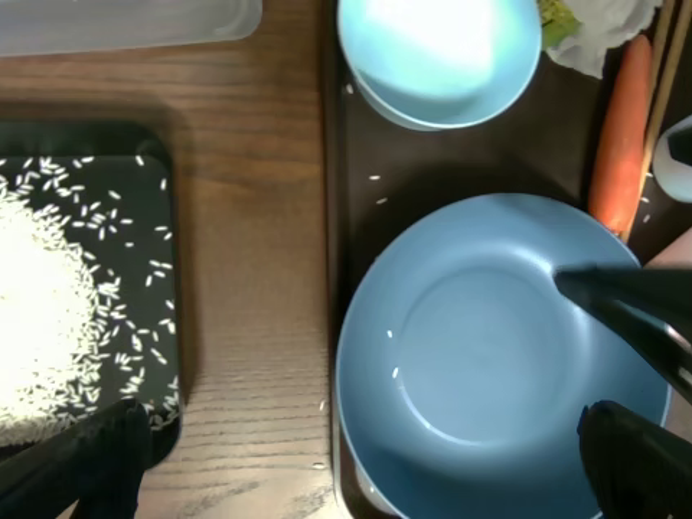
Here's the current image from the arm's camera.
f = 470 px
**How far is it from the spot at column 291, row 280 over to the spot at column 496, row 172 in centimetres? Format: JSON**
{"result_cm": 15.3}

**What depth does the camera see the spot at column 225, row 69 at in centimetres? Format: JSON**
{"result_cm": 29.5}

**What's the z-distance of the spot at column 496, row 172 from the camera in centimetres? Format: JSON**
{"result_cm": 30.8}

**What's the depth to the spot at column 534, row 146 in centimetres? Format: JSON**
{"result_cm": 31.2}

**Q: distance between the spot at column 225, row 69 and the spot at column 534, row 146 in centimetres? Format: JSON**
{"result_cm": 20.7}

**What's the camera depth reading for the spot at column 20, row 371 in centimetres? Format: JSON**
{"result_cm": 27.4}

